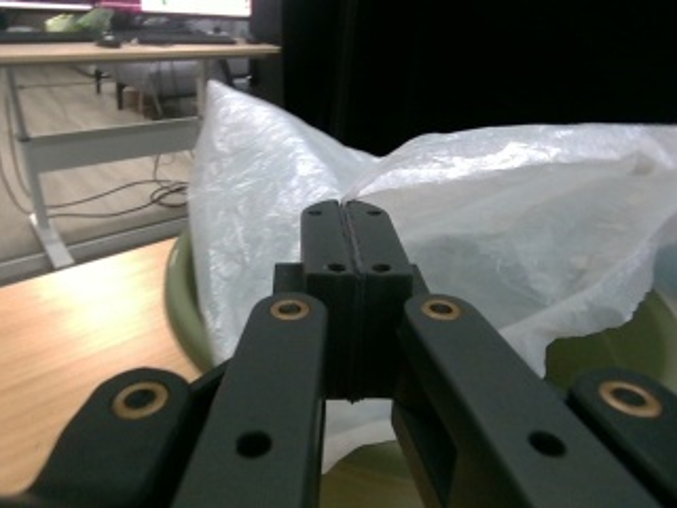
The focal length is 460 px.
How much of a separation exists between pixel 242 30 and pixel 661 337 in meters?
2.036

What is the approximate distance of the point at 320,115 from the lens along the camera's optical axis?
1.871 m

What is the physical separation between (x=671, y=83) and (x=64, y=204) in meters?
2.196

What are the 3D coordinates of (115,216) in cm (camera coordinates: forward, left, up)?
(195.0, 97.7, 16.3)

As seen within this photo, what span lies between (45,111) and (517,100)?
3.320 m

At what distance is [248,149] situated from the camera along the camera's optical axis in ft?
0.637

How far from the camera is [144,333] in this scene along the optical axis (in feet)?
1.449

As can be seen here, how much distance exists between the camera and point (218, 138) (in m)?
0.201

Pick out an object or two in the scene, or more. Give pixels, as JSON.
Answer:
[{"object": "bag", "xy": [519, 212]}]

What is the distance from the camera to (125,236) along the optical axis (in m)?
1.814

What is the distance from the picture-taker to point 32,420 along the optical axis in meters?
0.342

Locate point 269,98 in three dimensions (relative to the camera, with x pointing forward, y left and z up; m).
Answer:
(2.012, 0.306, 0.688)

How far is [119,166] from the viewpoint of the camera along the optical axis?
2444mm

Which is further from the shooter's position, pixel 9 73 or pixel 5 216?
pixel 5 216

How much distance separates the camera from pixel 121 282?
51.3 centimetres

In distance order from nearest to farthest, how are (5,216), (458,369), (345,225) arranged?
(458,369)
(345,225)
(5,216)

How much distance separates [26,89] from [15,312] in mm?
4211

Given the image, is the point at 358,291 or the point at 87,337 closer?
the point at 358,291
